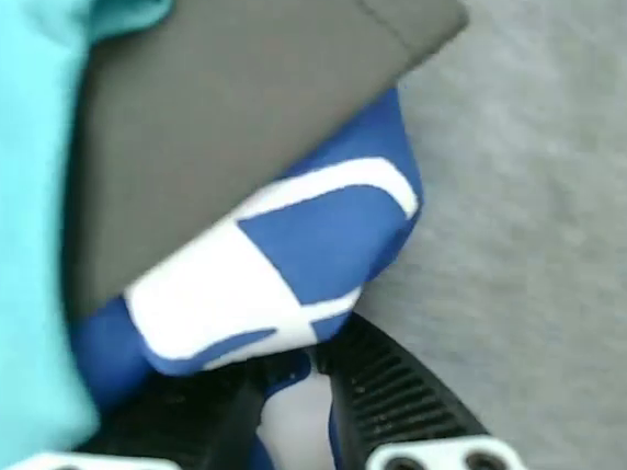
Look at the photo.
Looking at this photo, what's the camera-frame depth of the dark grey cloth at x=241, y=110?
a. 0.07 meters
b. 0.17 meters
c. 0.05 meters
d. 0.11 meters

a

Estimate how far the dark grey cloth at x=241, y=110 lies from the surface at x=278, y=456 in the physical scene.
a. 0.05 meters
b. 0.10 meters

b

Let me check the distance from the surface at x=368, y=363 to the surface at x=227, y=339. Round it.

0.03 meters.

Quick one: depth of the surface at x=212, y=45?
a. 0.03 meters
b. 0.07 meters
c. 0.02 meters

b

